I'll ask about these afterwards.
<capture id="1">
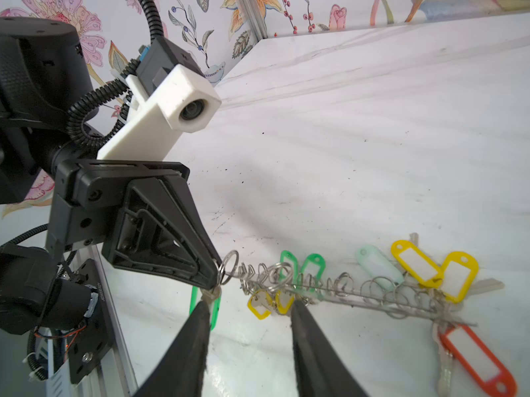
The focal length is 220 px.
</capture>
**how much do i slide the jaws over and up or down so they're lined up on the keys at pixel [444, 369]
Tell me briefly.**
Translate 15.3 centimeters right and 10.8 centimeters down.

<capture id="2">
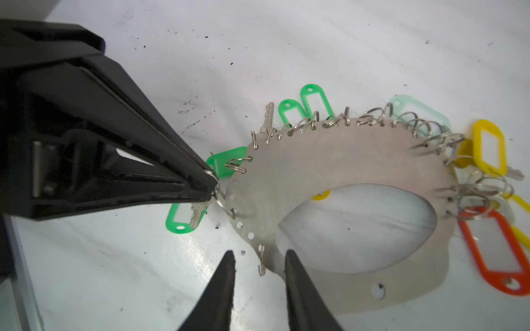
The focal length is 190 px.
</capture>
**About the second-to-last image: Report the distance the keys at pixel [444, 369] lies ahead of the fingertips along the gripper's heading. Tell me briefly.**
Something like 3.1 centimeters.

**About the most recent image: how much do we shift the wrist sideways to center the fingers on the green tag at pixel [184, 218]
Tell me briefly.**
Roughly 6.4 centimeters left for the green tag at pixel [184, 218].

